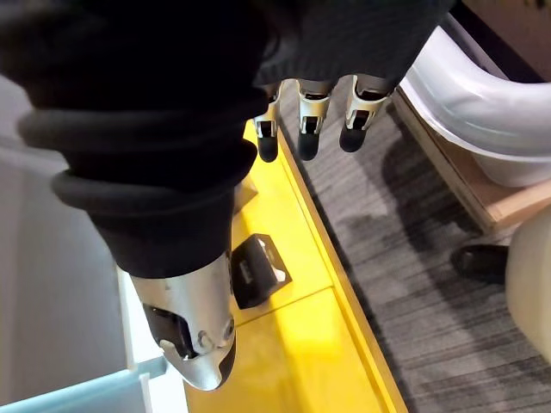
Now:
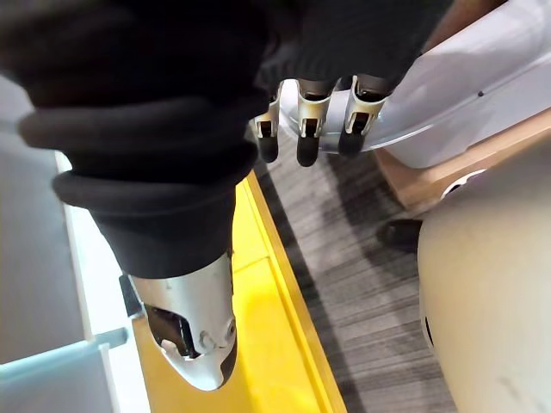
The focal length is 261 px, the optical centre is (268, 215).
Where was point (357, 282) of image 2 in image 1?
[427, 317]
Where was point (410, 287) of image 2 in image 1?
[494, 324]
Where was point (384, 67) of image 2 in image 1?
on the gripper
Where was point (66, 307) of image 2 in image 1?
[110, 332]
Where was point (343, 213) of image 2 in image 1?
[406, 238]
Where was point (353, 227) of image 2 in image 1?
[419, 254]
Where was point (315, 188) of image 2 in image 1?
[371, 210]
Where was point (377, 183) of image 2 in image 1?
[446, 205]
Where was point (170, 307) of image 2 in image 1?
on the gripper
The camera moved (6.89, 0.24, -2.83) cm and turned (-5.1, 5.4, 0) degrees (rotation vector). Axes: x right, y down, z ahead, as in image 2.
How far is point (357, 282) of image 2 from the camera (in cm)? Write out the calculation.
Match in image 1: (427, 317)
Lens distortion: small
Corrected for the turn = (427, 317) rotated by (5.1, -5.4, 0) degrees = (391, 287)
Parallax in x = 391 - 357 = 34 px
Pixels from centre = 391 - 268 = 123 px
Depth = (focal length * move right - pixels from centre * move ahead) / parallax = (261 * 6.89 - 123 * (-2.83)) / 34 = (1798.29 - (-348.09)) / 34 = 2146.38 / 34 = 63.1 cm
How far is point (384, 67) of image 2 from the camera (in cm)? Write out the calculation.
Match in image 1: it moves with the camera, so can't triangulate
Depth by eye: about 7.8 cm
